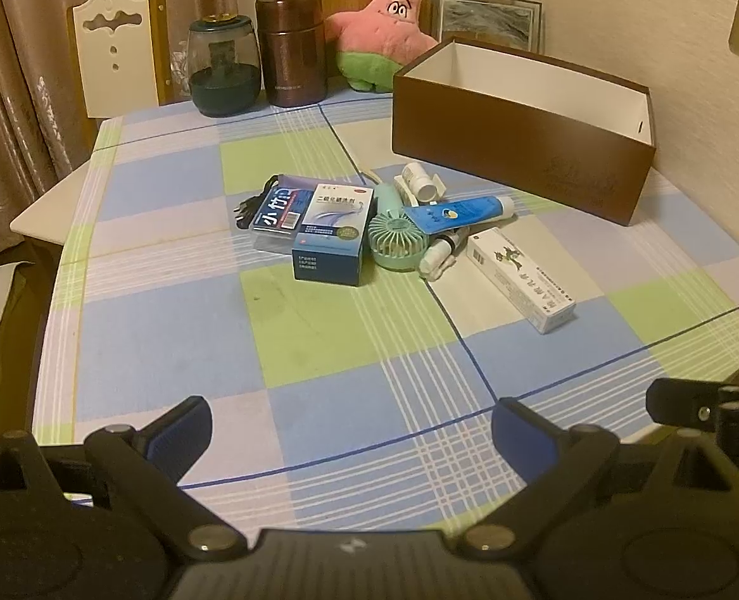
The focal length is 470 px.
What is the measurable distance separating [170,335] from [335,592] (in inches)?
15.78

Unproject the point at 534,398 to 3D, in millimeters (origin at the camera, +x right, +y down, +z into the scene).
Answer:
(138, 82, 373)

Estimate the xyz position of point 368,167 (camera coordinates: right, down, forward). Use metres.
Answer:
(0.000, -0.177, 0.614)

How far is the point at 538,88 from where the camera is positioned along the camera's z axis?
0.691 metres

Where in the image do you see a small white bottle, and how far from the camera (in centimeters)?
(420, 180), 50.4 centimeters

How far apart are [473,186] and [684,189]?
358 mm

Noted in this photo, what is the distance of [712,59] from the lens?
0.466 metres

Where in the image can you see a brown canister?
[293,48]

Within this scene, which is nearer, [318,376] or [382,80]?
[318,376]

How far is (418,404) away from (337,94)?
2.007 ft

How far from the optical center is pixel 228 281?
45.9 centimetres

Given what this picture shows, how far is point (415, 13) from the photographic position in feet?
2.374

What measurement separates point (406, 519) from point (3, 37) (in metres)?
1.778

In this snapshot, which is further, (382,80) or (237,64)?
(382,80)

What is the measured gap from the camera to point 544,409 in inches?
14.42

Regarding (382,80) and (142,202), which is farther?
(382,80)

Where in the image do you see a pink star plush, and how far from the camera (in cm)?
[387,26], 69.3 cm

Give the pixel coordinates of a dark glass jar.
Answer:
(225, 67)

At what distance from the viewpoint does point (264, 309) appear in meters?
0.436

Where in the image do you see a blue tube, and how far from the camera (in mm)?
(458, 212), 494 mm

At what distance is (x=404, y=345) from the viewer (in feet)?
1.351

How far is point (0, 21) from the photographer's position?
3.268 ft

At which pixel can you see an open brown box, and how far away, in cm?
(517, 139), 53.4 cm
